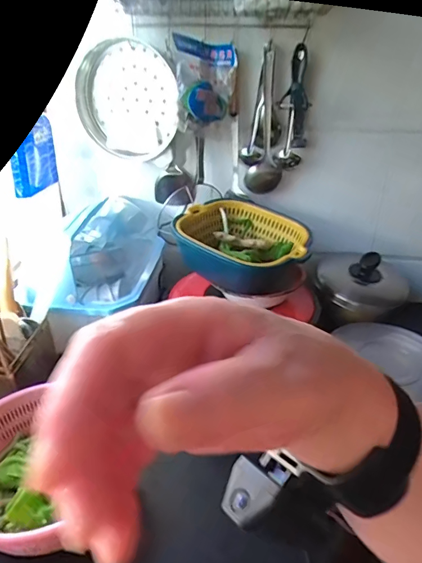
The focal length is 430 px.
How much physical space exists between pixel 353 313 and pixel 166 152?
1.721 ft

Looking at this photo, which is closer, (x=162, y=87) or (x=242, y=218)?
(x=162, y=87)

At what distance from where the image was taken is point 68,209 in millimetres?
1046

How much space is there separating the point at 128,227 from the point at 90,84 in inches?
12.37

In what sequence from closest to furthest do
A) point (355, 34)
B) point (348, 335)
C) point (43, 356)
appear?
1. point (355, 34)
2. point (43, 356)
3. point (348, 335)

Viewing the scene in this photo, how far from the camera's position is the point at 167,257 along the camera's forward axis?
3.569ft

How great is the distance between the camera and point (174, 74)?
800 mm

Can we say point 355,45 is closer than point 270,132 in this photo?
Yes

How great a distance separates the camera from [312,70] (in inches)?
36.12

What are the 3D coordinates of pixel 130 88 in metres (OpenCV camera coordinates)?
(-0.168, -0.401, 0.886)

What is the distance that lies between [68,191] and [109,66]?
11.96 inches

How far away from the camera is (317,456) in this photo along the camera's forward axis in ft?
0.708

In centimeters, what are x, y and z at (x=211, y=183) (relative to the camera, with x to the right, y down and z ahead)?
(0.1, -21.9, 95.5)

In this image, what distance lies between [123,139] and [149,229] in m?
0.208

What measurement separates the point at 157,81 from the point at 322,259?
0.560 metres

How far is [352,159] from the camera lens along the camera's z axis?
1048 mm

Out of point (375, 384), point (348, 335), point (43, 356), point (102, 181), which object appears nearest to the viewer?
point (375, 384)

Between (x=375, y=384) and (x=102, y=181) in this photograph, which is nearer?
(x=375, y=384)

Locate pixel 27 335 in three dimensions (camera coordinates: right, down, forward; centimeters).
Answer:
(-32.2, 9.5, 74.6)

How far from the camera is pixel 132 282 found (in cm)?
86.8

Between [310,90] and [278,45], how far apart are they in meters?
0.228

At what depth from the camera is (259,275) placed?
0.778 metres

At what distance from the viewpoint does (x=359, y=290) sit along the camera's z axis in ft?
3.084
